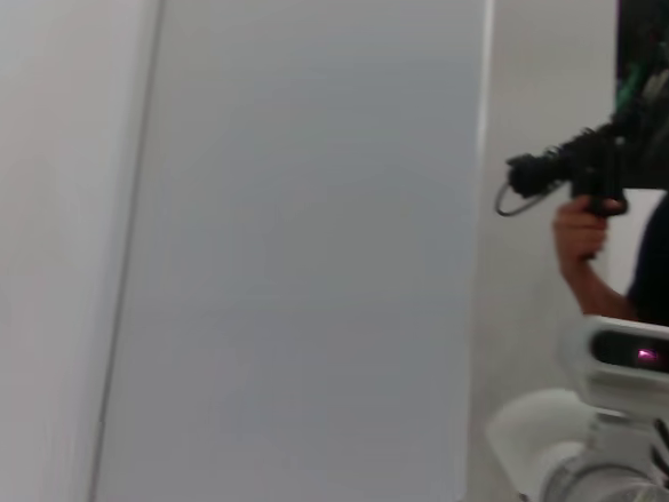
The camera sees point 6,238 at a depth of 60 centimeters.
The distance from the camera to point 236,194 comes out to 79 centimeters.
Along the camera's viewing axis, point 162,285 is 79 centimeters out.
